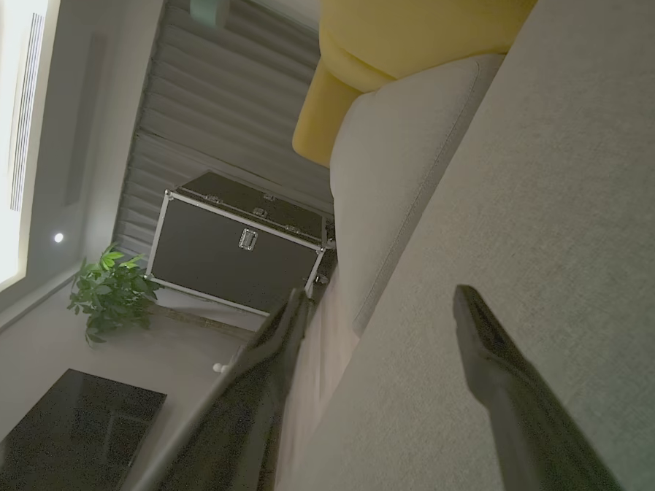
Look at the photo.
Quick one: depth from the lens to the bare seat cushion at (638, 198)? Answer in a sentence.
It's 15 cm away.

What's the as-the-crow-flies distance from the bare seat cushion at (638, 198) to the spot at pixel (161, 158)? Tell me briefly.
Approximately 405 cm.

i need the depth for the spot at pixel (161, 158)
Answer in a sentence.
It's about 372 cm away.

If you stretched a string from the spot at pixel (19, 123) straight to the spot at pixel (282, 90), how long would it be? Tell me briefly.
Roughly 194 cm.

